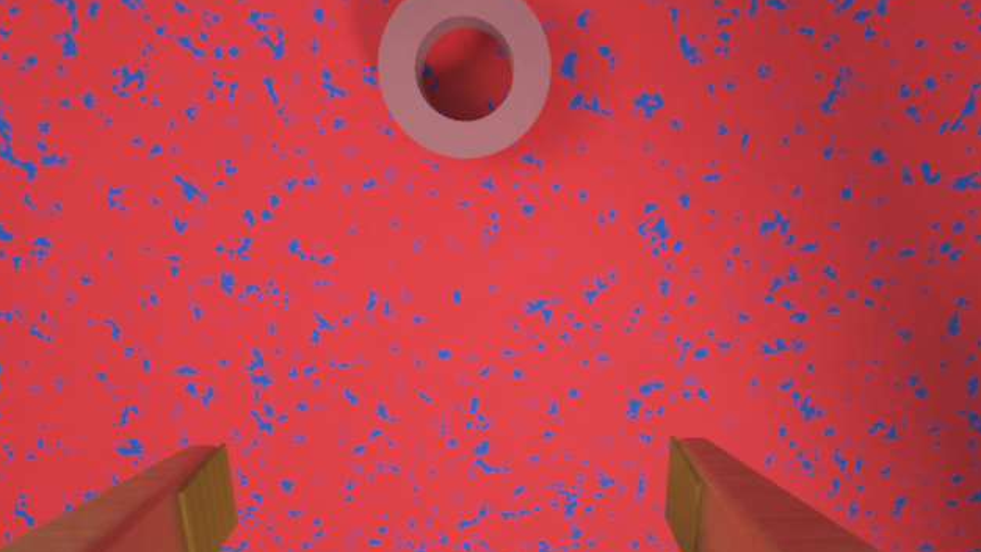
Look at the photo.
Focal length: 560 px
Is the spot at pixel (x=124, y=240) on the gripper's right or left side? left
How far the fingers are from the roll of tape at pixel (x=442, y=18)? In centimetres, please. 14.0
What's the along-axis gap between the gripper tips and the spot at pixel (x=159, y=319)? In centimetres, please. 11.6
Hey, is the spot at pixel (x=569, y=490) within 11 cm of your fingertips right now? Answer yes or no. no
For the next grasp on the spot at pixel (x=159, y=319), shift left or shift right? left
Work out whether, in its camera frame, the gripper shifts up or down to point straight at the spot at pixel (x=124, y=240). up
